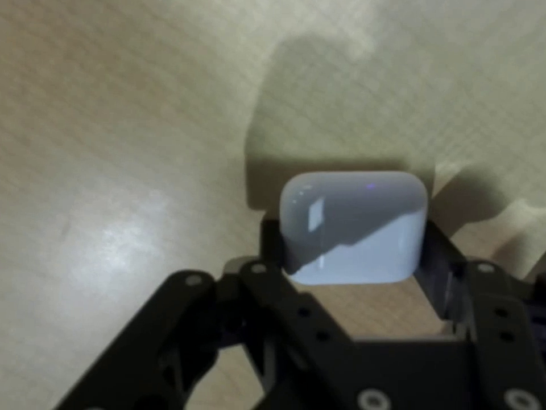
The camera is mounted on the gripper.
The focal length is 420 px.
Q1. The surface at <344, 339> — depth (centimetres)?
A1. 8.8 centimetres

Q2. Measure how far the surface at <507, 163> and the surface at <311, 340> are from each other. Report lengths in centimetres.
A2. 11.4 centimetres

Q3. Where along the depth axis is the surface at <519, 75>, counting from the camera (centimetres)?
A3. 14.5 centimetres

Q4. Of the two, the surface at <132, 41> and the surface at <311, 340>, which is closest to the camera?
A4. the surface at <311, 340>

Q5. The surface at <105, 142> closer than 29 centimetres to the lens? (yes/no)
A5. yes

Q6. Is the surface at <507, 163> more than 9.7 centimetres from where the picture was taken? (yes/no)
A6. yes

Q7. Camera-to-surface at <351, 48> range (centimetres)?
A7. 14.0 centimetres

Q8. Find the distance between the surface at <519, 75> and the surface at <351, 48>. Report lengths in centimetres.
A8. 6.0 centimetres

